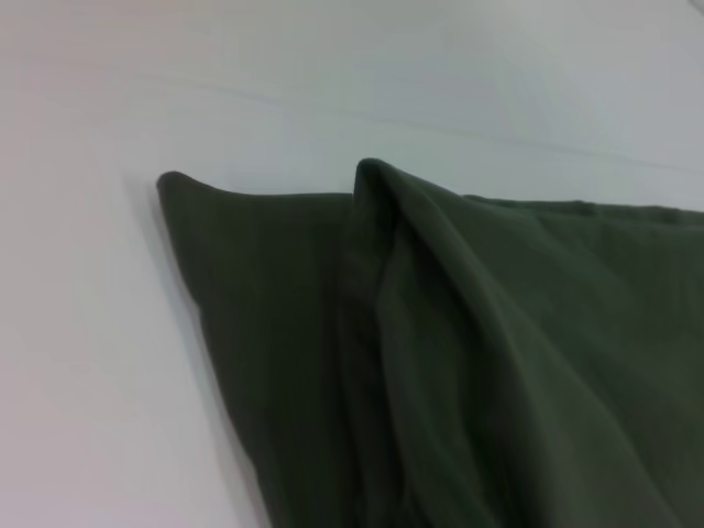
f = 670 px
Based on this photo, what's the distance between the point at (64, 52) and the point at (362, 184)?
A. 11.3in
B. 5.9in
B
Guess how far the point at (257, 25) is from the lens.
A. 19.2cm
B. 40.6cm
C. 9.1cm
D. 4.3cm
B
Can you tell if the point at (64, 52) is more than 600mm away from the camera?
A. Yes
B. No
B
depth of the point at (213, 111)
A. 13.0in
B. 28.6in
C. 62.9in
A
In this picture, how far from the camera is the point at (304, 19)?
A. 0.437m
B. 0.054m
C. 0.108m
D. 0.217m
A
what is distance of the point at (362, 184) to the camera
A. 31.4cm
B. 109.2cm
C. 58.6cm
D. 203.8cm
A
